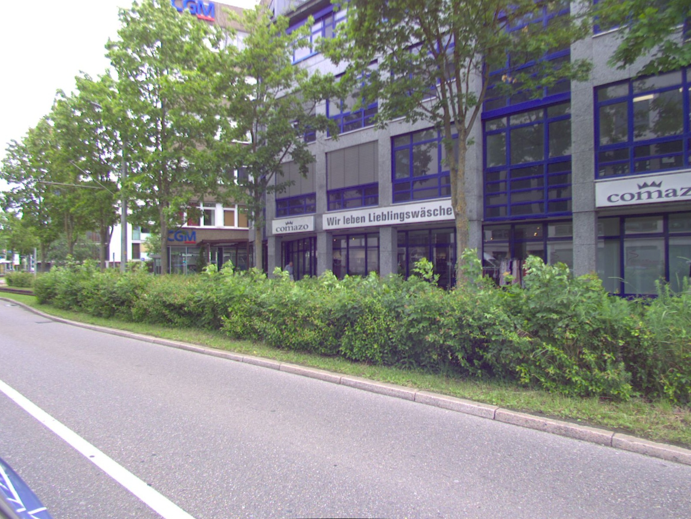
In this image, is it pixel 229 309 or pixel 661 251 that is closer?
pixel 229 309

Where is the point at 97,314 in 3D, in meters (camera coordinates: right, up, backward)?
(-7.46, -1.61, -12.96)

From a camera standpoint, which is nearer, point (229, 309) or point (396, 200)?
point (229, 309)

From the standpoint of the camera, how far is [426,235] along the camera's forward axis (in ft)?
67.2

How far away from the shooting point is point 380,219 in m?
17.9

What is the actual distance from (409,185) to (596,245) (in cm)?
713

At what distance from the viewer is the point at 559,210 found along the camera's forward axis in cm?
1433

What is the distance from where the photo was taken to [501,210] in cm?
1557

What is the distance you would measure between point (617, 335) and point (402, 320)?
2.77m

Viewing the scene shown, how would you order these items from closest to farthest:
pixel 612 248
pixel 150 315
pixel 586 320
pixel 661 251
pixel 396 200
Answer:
pixel 586 320, pixel 150 315, pixel 661 251, pixel 612 248, pixel 396 200

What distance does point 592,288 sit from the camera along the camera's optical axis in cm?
480

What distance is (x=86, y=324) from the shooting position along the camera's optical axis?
39.6ft

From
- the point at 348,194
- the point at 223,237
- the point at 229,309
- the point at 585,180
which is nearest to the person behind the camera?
the point at 229,309

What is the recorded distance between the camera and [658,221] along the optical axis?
47.7 feet

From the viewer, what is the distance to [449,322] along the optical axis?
5229 mm

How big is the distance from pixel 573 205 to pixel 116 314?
14297 mm

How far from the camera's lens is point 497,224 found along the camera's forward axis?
58.1 feet

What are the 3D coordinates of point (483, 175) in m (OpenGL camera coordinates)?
(5.08, 2.99, -15.89)

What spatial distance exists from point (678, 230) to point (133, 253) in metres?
62.9

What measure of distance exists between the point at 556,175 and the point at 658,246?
4.14m

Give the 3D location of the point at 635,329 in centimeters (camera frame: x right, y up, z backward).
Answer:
(298, -70, -444)

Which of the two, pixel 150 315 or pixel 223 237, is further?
pixel 223 237

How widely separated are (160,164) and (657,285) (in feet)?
70.1
